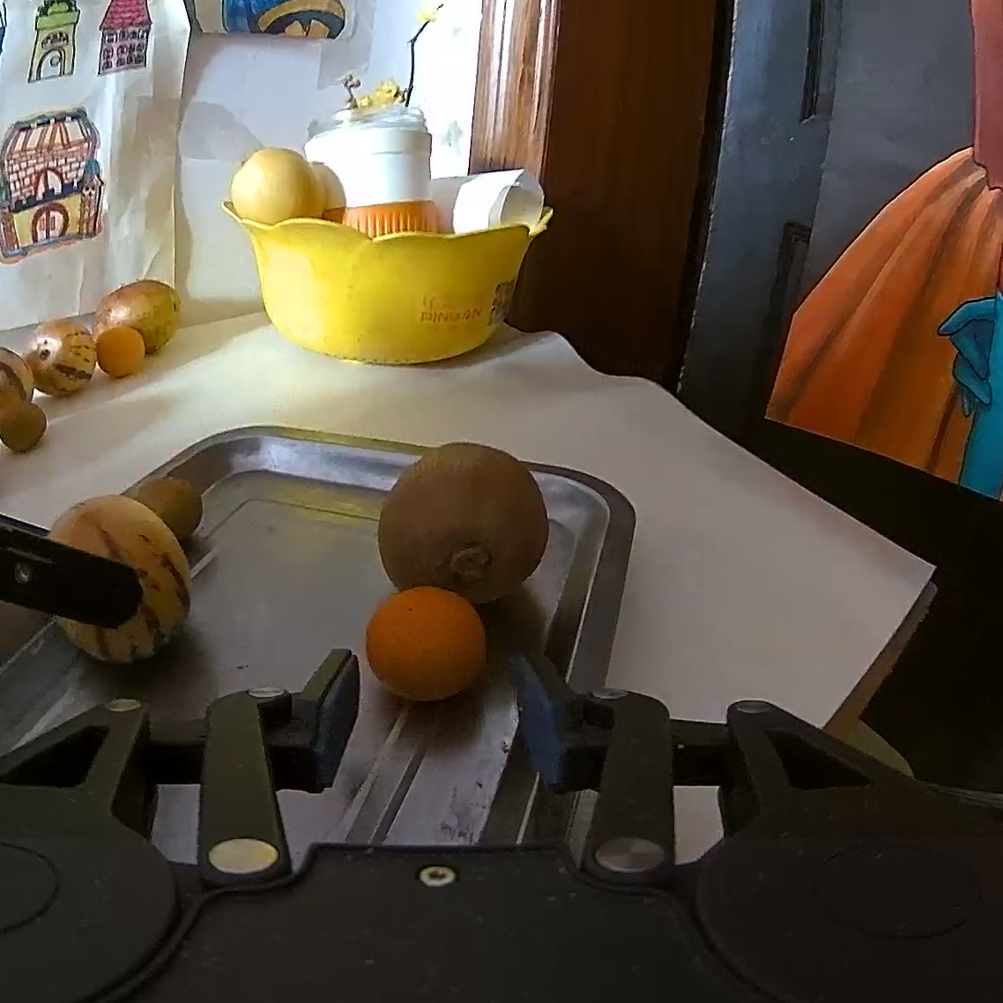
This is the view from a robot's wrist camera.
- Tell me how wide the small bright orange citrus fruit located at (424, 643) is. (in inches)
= 1.3
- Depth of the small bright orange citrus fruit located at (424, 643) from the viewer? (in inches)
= 6.7
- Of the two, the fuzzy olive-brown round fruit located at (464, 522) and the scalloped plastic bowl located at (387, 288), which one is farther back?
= scalloped plastic bowl
